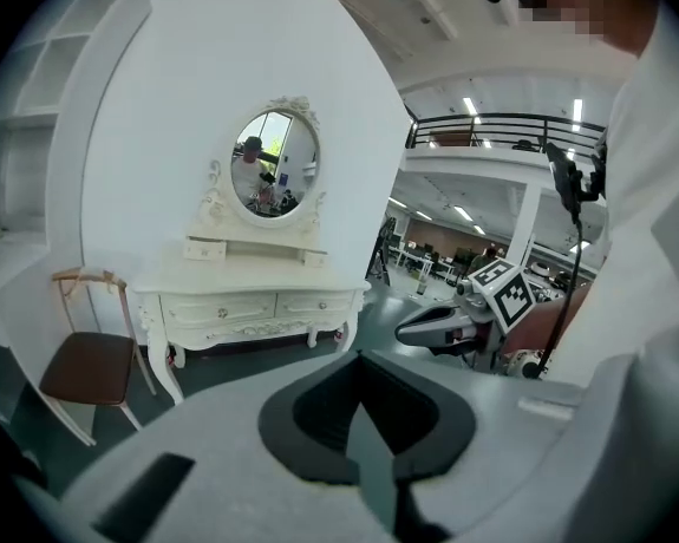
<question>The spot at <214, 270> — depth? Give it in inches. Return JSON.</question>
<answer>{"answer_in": 25.3}</answer>
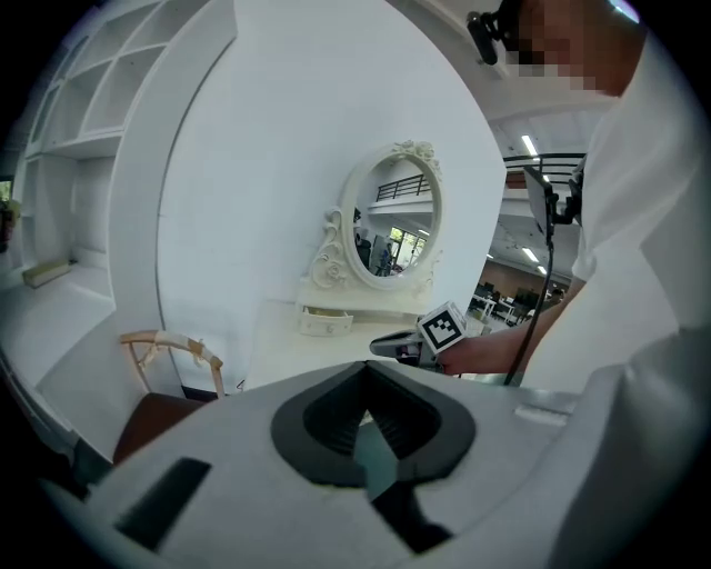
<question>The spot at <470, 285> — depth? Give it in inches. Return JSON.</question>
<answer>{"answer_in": 48.7}</answer>
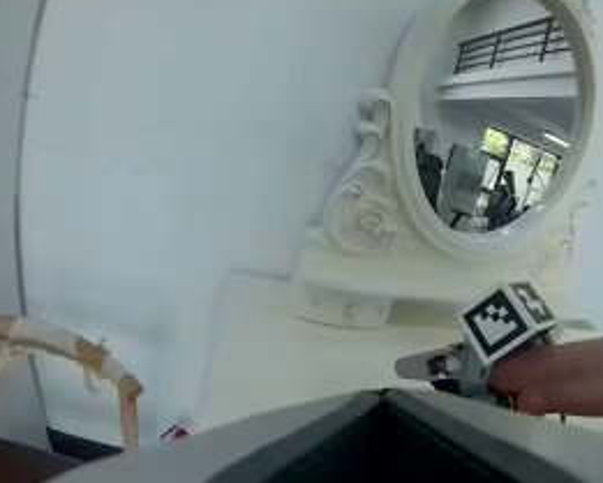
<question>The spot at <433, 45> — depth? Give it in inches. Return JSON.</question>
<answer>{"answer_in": 23.3}</answer>
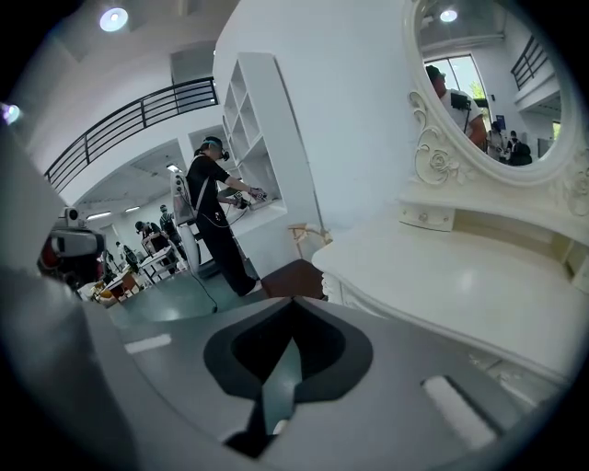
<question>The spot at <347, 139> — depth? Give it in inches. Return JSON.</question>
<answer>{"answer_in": 24.3}</answer>
